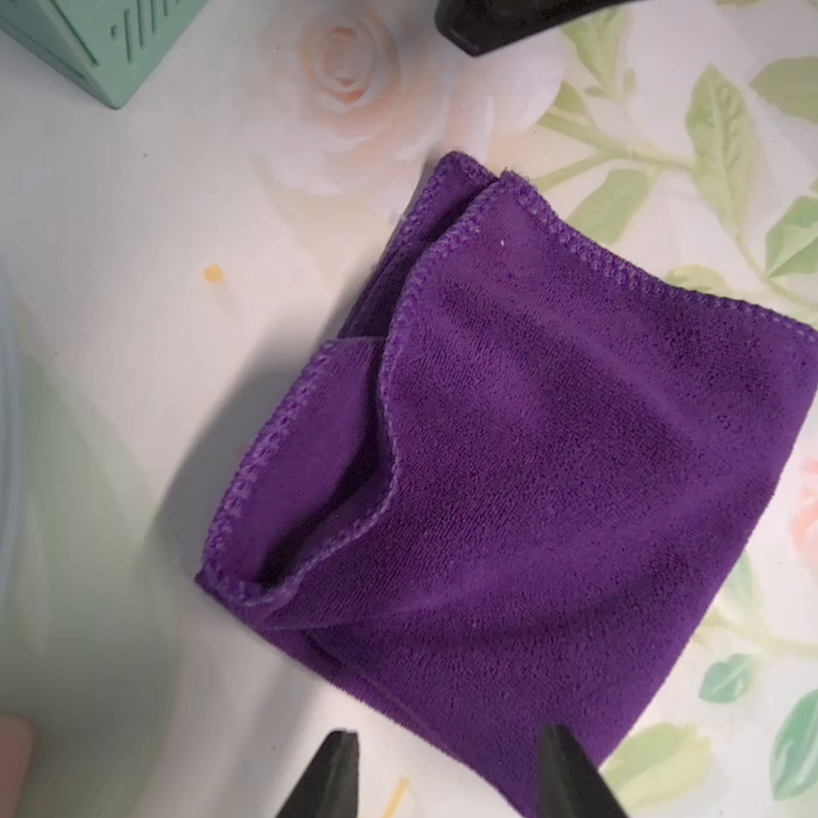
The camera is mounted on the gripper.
In the gripper's forward direction, the gap from the tips to the purple dishcloth measures 71 millimetres.
To center on the purple dishcloth, the arm must translate right.
